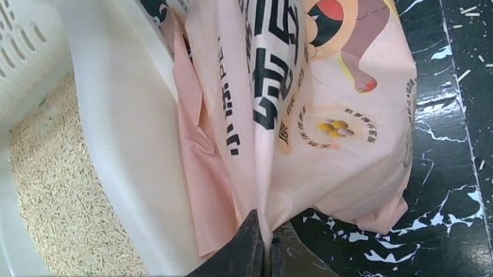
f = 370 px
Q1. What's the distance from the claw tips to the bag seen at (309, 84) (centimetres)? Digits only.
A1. 7.8

